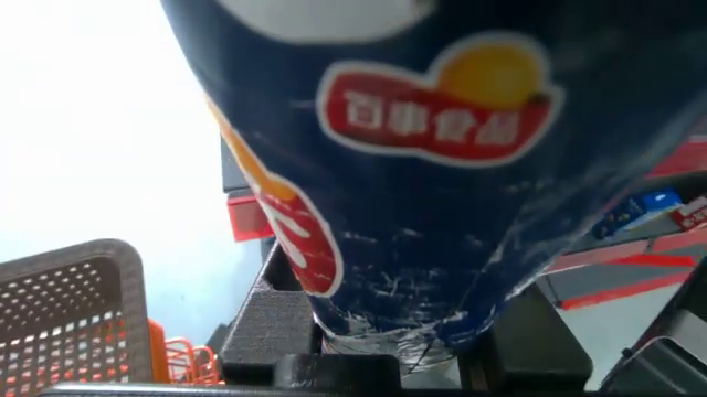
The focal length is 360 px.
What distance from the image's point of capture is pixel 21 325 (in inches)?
12.55

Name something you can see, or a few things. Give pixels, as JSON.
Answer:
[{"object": "can", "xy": [442, 165]}]

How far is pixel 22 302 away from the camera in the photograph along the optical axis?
304mm

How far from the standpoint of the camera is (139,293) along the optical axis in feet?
0.937

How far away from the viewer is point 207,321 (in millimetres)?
1006

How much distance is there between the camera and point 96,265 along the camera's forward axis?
0.987 ft

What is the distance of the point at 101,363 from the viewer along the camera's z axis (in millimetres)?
330

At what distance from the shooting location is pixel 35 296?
11.94 inches
